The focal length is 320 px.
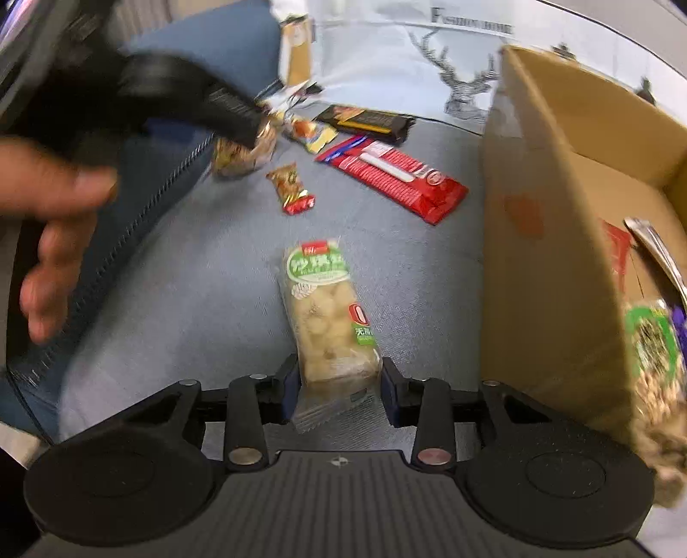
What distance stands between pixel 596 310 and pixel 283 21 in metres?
0.482

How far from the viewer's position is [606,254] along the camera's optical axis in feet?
0.243

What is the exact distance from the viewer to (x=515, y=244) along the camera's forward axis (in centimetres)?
16.2

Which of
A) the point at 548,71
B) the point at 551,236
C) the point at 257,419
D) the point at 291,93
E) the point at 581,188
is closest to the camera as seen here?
the point at 257,419

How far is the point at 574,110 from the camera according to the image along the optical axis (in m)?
0.233

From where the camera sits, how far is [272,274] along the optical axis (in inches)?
9.10

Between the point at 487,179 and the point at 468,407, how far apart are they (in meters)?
0.243

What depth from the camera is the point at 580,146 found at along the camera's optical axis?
263mm

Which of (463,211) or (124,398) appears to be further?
(463,211)

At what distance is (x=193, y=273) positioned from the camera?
0.772 ft

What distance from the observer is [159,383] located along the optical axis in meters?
0.184

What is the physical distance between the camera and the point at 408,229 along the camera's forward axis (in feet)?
0.827

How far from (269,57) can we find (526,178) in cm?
37.3

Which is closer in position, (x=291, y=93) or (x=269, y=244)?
(x=269, y=244)

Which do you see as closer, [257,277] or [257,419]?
[257,419]

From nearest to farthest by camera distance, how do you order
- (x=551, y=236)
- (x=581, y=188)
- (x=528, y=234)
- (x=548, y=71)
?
(x=581, y=188), (x=551, y=236), (x=528, y=234), (x=548, y=71)

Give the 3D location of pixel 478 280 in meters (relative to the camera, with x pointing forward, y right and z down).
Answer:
(0.223, 0.103, -0.006)

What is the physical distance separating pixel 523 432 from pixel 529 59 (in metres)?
0.330

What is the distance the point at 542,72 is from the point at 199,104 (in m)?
0.312

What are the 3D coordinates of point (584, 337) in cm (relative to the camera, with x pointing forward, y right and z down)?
(7.9, 7.7, 1.5)

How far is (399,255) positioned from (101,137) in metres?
0.210

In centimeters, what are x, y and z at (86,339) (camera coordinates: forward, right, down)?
(19.5, -20.3, 4.1)

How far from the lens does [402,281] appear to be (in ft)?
0.738
